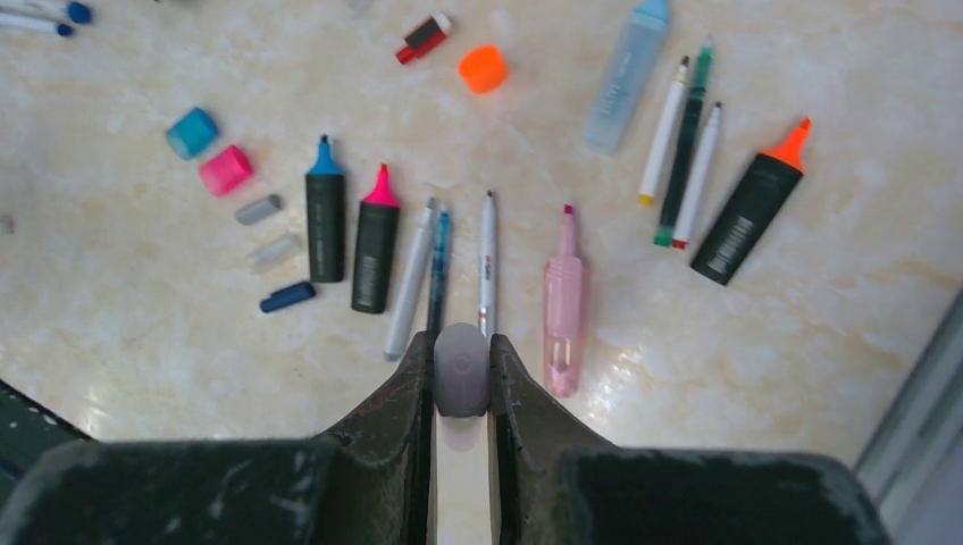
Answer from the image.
Operator: What would you say the width of the pink cap near (225, 170) is (centimetres)?
Robot: 2.5 cm.
Operator: What's the as-the-crow-flies distance from the teal pen near (696, 91) to the grey cap near (462, 388) (centimetres)?
Robot: 24.7 cm.
Operator: Which one is more distant from the lens: the pink cap near (225, 170) or the grey cap near (462, 388)?
Robot: The pink cap.
Operator: What's the biggest dimension of the pink cap near (225, 170) (centimetres)?
Robot: 3.6 cm.
